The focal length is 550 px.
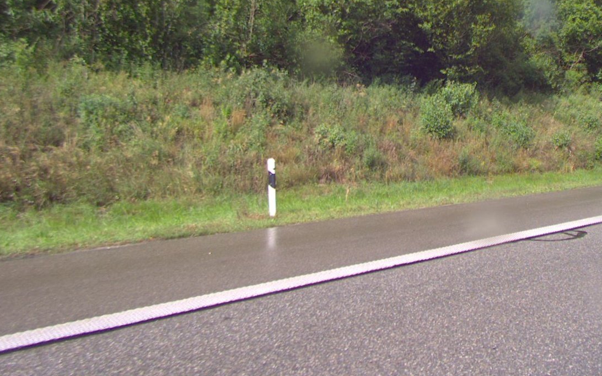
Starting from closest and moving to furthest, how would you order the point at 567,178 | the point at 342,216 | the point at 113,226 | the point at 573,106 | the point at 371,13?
the point at 113,226
the point at 342,216
the point at 567,178
the point at 371,13
the point at 573,106

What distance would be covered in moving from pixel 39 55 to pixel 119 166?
567cm

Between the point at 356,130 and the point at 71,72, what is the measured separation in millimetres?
7478

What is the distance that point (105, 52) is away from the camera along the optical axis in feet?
61.4

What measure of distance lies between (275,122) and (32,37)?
7074mm

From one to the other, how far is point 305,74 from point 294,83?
0.98 meters

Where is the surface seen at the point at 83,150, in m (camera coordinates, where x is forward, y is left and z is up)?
(11.39, 4.20, 0.74)

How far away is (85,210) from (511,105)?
1751 cm

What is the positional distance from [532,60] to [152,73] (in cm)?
1650

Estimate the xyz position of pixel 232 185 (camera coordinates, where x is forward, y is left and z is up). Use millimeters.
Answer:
(11945, 1407, 64)

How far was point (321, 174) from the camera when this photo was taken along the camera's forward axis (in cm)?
1337

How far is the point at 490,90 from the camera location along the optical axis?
22685 millimetres

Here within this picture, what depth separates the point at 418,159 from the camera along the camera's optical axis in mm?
15310

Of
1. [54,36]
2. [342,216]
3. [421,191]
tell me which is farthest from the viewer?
[54,36]

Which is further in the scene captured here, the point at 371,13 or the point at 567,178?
the point at 371,13

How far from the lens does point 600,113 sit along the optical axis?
22.3 m

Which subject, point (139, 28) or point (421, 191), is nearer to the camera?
point (421, 191)

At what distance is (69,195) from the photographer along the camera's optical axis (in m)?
10.3

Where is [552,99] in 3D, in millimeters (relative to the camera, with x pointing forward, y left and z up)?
(23591, -11482, 3847)

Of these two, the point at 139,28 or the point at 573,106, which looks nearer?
the point at 139,28

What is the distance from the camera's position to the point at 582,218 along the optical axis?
849cm

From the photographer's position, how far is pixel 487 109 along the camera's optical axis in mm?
19647

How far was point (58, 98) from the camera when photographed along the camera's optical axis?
41.3 feet
